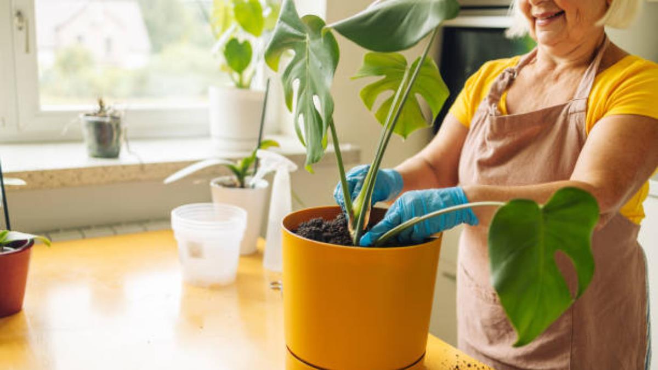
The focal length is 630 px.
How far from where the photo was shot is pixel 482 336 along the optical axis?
1349 millimetres

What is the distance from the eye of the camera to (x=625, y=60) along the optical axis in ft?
3.91

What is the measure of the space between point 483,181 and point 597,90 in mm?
287

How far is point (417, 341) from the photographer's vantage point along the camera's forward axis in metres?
0.86

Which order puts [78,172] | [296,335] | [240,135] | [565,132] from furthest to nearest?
[240,135]
[78,172]
[565,132]
[296,335]

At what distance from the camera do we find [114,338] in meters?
1.07

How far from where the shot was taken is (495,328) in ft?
4.32

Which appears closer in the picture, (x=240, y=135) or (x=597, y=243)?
(x=597, y=243)

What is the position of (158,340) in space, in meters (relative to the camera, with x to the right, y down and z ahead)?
(-0.29, 0.26, 1.07)

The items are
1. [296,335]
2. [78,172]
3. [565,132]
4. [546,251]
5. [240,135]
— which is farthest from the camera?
[240,135]

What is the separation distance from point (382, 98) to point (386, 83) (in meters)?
0.98

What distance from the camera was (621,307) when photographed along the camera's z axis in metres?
1.26

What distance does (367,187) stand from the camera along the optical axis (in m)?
0.86

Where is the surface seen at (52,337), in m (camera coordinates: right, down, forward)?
(-0.47, 0.26, 1.06)

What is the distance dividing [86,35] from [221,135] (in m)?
0.50

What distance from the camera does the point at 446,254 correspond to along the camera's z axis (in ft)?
6.89

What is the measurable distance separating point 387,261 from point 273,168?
0.73 metres

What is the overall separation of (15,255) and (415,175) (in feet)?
2.67

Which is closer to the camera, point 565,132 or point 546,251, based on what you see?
point 546,251

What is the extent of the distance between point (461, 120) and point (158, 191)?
89 cm

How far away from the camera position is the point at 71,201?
1686 mm

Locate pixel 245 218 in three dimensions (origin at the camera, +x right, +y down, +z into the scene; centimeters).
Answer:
(-18, 7, 137)

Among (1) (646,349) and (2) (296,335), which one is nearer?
(2) (296,335)
